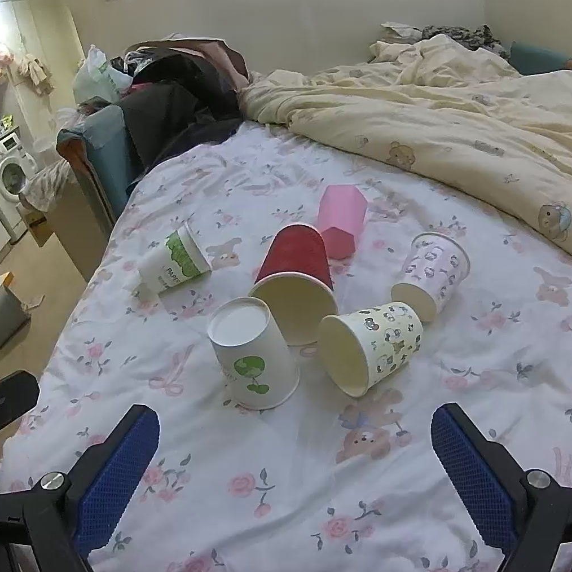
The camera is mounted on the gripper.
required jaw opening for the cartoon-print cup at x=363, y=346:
6.0 cm
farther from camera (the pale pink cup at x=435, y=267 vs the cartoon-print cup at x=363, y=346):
the pale pink cup
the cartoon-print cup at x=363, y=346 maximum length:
9.3 cm
